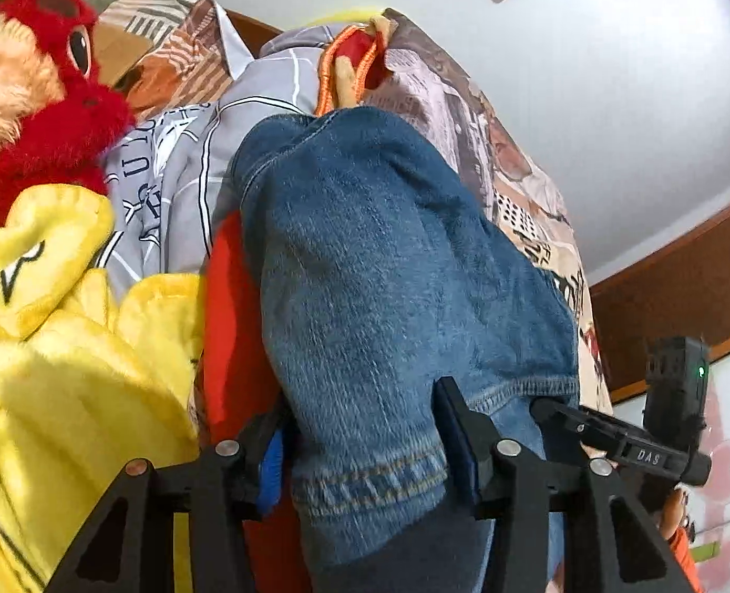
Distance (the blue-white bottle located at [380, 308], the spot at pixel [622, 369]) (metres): not in view
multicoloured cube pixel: no multicoloured cube visible
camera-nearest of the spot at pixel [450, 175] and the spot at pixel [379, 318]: spot at pixel [379, 318]
